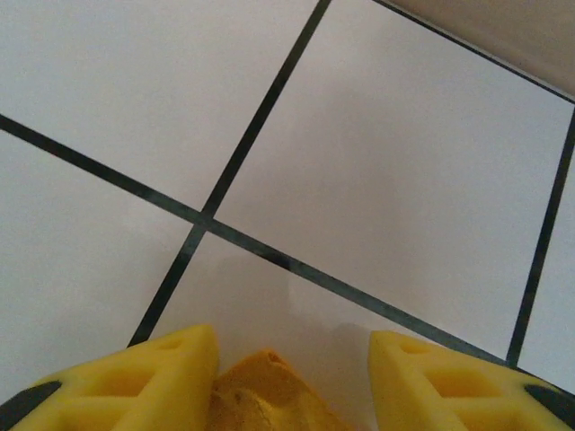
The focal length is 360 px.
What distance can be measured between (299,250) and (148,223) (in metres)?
0.043

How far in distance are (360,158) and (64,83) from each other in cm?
9.0

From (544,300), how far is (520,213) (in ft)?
0.091

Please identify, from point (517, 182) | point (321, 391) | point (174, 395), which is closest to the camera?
point (174, 395)

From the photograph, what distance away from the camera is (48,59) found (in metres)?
0.103

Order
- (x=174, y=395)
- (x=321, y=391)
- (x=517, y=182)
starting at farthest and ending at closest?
(x=517, y=182) → (x=321, y=391) → (x=174, y=395)

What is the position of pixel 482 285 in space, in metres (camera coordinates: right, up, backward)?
(0.059, -0.020, -0.106)

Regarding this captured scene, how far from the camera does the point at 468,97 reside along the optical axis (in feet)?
0.391

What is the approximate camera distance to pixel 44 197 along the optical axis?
95 millimetres

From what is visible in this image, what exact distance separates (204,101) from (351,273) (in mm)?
67

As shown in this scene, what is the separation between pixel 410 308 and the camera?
0.335 ft

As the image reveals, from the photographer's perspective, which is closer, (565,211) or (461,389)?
(461,389)

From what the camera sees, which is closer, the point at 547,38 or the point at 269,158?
the point at 269,158

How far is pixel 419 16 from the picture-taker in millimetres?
124

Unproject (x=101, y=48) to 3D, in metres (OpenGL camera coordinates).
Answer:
(-0.055, 0.051, -0.106)

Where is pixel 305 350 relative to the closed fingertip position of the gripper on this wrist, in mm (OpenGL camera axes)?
(4, -2, -2)

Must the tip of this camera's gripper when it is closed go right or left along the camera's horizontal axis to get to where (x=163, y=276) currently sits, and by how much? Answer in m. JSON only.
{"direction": "left", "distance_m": 0.034}

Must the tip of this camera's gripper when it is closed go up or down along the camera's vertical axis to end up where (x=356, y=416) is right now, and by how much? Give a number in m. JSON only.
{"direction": "down", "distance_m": 0.019}

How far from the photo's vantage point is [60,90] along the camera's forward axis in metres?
0.102

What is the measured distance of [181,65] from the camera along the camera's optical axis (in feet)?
0.354

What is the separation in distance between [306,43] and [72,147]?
0.078 m

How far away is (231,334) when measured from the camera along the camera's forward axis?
9.4 cm

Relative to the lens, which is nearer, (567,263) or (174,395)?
(174,395)

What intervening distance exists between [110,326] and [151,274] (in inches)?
0.64

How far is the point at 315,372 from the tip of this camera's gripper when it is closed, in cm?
1.0

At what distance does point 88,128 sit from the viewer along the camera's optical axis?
0.100 m

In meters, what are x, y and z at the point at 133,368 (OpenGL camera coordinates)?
(-0.031, -0.031, -0.071)
